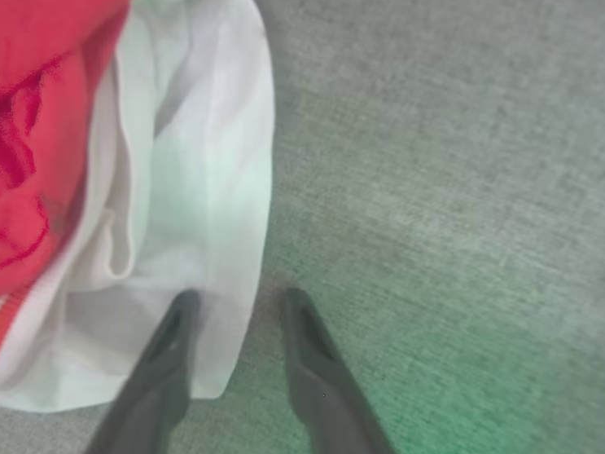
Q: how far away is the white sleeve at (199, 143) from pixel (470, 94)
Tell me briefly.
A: That's roughly 0.063 m.
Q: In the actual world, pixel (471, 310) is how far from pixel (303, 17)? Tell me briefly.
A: Roughly 0.080 m.
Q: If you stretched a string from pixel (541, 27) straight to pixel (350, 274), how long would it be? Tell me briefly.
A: About 0.073 m.
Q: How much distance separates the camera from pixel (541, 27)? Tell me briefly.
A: 0.103 m, roughly.
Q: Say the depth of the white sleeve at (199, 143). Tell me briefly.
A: 0.089 m from the camera.
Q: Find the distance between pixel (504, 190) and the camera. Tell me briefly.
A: Roughly 0.099 m from the viewpoint.
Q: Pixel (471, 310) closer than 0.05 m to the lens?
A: no
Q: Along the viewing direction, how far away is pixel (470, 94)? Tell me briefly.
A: 0.101 m.
